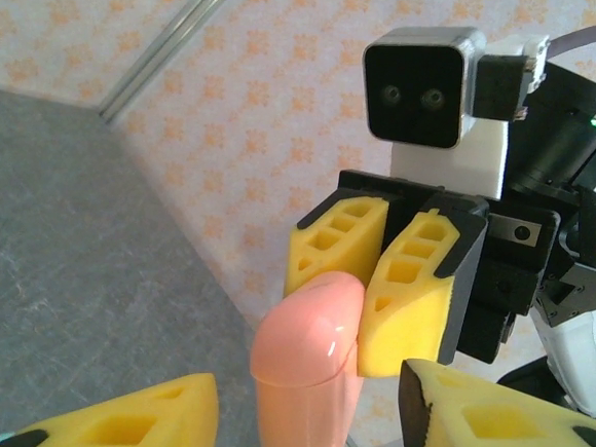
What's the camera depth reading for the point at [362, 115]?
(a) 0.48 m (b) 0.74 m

b

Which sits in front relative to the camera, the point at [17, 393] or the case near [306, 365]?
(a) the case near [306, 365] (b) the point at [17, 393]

a

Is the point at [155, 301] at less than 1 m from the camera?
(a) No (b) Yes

b

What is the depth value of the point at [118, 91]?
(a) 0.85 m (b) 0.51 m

a

